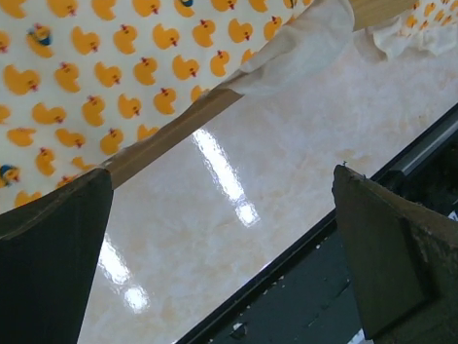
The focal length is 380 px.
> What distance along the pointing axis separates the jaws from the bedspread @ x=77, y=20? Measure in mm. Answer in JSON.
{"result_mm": 96}
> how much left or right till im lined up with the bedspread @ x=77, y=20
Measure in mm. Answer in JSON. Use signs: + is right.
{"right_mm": -79}
